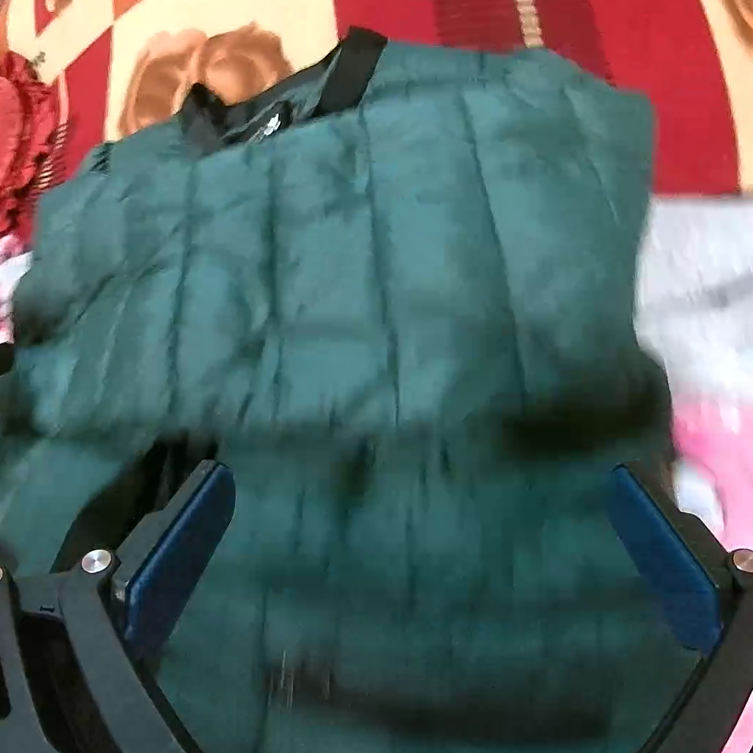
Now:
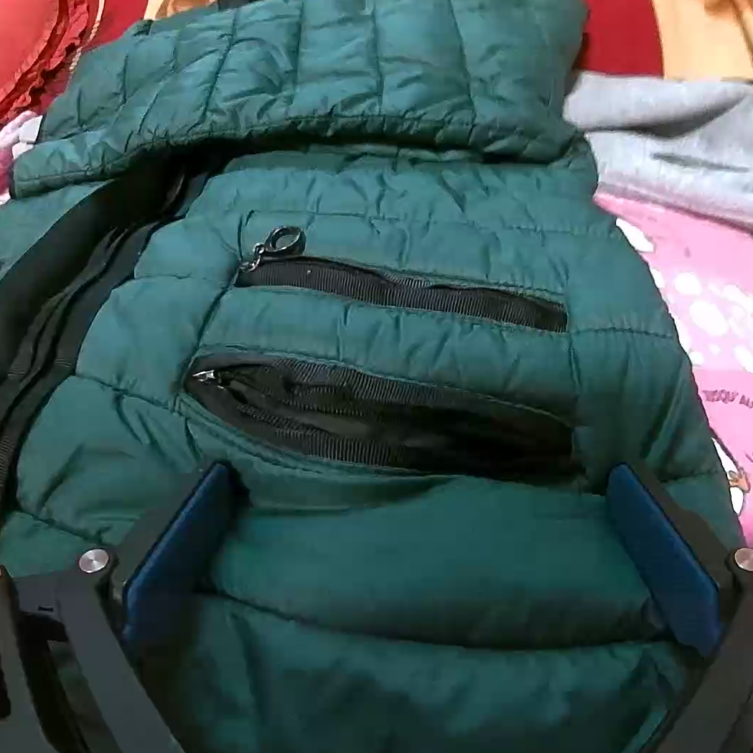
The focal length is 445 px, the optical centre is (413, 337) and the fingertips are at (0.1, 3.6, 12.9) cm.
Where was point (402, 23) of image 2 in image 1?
[413, 217]
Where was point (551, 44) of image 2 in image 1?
[621, 228]
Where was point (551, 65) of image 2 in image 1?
[624, 274]
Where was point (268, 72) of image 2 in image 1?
[241, 332]
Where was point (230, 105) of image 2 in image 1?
[200, 397]
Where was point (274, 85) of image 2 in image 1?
[252, 352]
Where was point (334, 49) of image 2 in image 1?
[323, 275]
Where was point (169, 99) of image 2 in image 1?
[127, 368]
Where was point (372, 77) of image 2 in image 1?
[381, 342]
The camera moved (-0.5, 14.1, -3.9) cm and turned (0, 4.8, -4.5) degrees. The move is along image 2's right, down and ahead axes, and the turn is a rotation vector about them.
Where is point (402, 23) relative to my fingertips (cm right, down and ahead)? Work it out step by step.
Same point in image 1: (413, 217)
Lens distortion: too large to triangulate
Depth by eye: about 22.3 cm
Right of the camera: about -0.7 cm
Down from the camera: about -19.3 cm
Offset = (right, down, depth) - fingertips = (-0.7, -19.3, 22.3) - (0.1, 3.6, 12.9) = (-0.8, -22.9, 9.4) cm
Between the fingers? no
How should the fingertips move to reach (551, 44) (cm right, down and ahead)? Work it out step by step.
Same point in image 1: (621, 228)
Lens distortion: too large to triangulate
Depth by eye: about 22.8 cm
Right of the camera: about 8.8 cm
Down from the camera: about -18.6 cm
Offset = (right, down, depth) - fingertips = (8.8, -18.6, 22.8) - (0.1, 3.6, 12.9) = (8.7, -22.2, 9.9) cm
Between the fingers? no
